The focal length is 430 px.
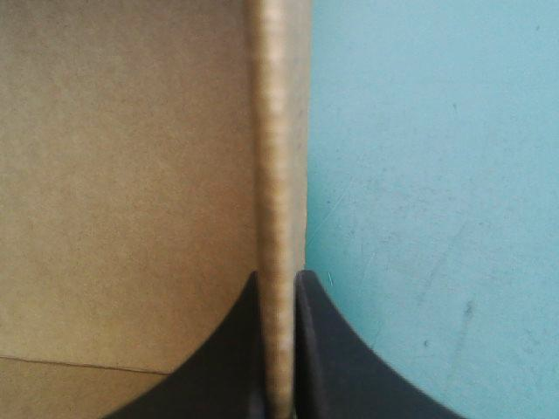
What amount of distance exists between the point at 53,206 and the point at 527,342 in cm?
29.8

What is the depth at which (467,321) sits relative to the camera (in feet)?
0.974

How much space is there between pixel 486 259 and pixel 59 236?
267 millimetres

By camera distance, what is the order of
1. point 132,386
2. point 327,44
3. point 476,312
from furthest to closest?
point 327,44, point 476,312, point 132,386

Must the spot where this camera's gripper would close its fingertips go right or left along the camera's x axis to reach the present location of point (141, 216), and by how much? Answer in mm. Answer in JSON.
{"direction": "left", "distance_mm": 56}

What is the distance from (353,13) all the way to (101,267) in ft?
0.903

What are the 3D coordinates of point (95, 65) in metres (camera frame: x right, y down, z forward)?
(-0.068, -0.046, 0.161)

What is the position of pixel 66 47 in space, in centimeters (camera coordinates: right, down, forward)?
(-7.8, -5.2, 16.1)

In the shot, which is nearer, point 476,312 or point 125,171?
point 125,171

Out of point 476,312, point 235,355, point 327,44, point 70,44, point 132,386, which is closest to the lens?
point 235,355

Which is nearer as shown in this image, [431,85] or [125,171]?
[125,171]

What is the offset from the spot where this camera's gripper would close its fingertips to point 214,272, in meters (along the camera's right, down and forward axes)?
(-0.027, 0.001, 0.051)

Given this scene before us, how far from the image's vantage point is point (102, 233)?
0.583 ft

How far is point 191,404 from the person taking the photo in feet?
0.203

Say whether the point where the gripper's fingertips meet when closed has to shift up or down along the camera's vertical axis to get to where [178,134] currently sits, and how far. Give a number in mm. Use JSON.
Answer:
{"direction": "up", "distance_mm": 53}

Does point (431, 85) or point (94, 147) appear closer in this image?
point (94, 147)

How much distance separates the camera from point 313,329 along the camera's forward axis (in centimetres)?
8.8

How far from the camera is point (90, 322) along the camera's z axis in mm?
188

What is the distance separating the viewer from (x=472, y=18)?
33.7 centimetres

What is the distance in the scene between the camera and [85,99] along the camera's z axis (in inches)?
6.48

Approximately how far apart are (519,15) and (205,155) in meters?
0.298

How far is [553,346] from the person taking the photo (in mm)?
289

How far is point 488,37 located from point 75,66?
0.984 ft

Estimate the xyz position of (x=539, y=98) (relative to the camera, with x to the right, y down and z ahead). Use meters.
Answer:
(0.192, -0.067, 0.320)

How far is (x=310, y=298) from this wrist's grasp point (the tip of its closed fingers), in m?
0.022

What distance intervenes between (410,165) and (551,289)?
125 mm

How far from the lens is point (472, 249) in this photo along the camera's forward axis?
1.002 feet
